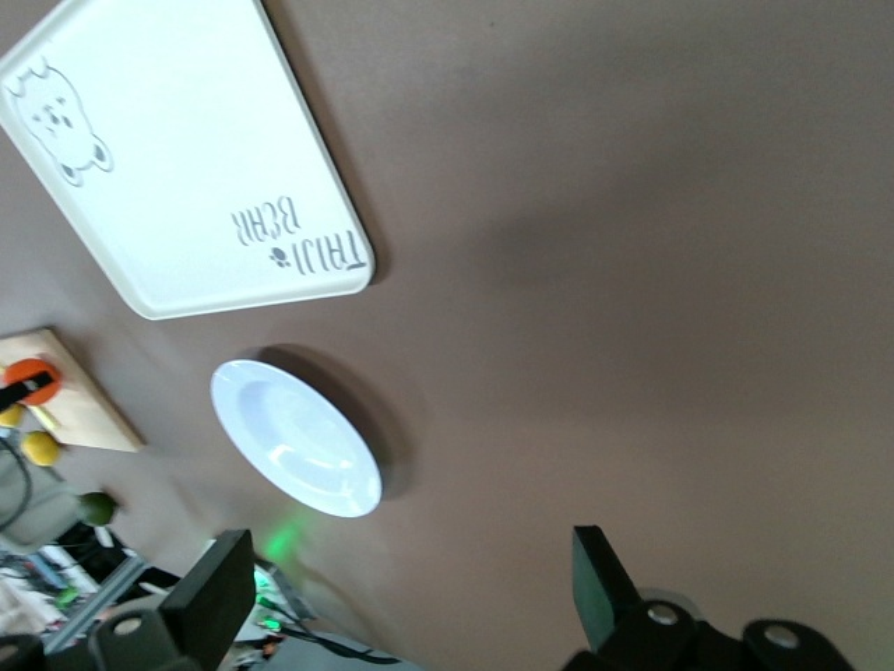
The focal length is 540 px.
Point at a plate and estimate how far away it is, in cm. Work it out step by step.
Location: (284, 427)
Endpoints: (222, 364), (369, 512)
Span in the image = √((369 - 222)² + (512 - 364)²) = 209 px
True span ≈ 22.0 cm
Distance = focal length · true span / span in the image = 540 · 22.0 / 209 = 56.8 cm
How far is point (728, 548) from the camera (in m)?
0.41
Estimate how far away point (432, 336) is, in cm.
43.7
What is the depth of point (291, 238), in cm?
44.4
